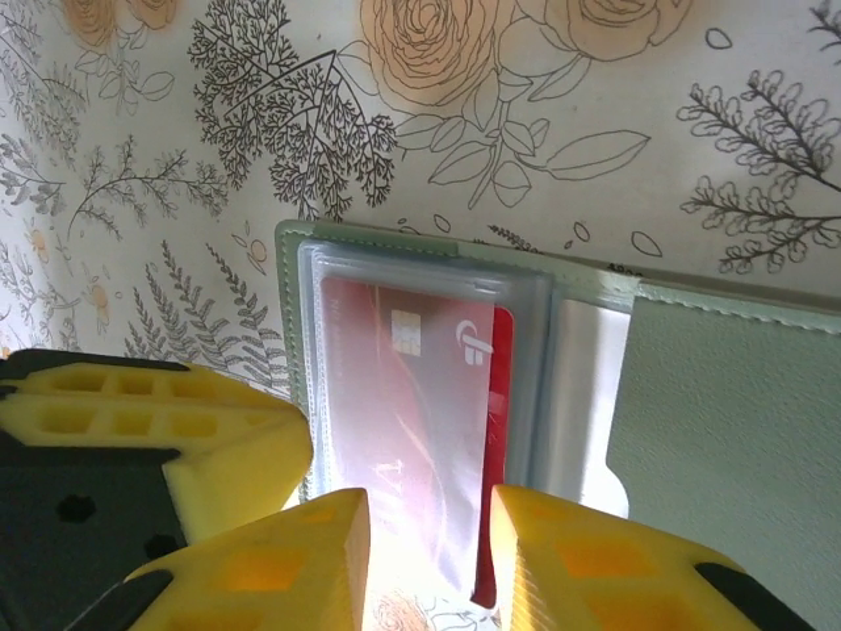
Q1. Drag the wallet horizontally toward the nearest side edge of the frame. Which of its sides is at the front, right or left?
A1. right

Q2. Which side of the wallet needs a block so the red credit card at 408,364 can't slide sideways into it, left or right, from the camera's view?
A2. left

